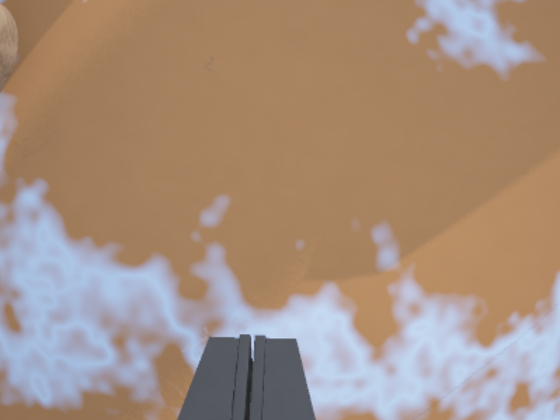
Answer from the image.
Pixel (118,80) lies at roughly 0.103 m from the camera.
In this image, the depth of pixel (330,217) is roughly 0.107 m.
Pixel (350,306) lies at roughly 0.109 m from the camera.
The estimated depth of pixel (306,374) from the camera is 0.109 m.
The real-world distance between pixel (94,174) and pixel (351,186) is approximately 0.068 m.
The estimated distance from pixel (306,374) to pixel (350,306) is 0.023 m.
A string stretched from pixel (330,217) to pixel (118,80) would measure 0.067 m.
